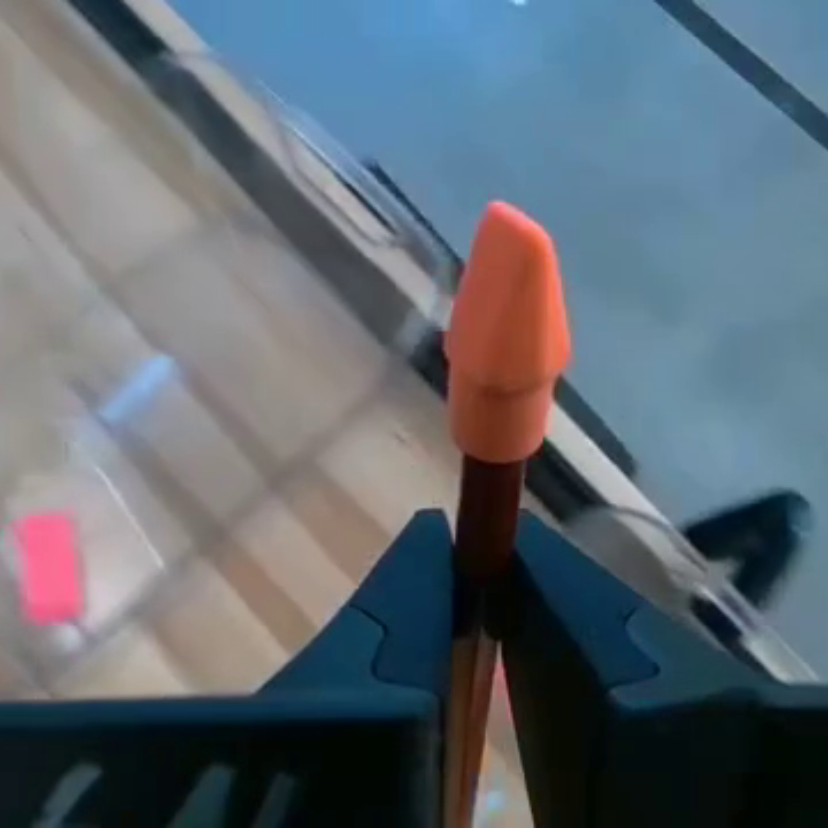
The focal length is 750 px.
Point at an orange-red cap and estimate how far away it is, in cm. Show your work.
Pixel: (511, 325)
Endpoints: (449, 332), (566, 332)
Apparent size = 566 - 449 = 117 px
Physical size ≈ 1.3 cm
Depth = focal length · physical size / apparent size = 750 · 1.3 / 117 = 8.3 cm
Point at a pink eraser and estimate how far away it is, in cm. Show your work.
Pixel: (51, 585)
Endpoints: (44, 513), (53, 621)
Apparent size = √((53 - 44)² + (621 - 513)²) = 108 px
Physical size ≈ 5.1 cm
Depth = focal length · physical size / apparent size = 750 · 5.1 / 108 = 35.4 cm
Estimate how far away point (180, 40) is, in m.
0.452
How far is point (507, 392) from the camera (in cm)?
8.1
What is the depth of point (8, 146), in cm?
42.7
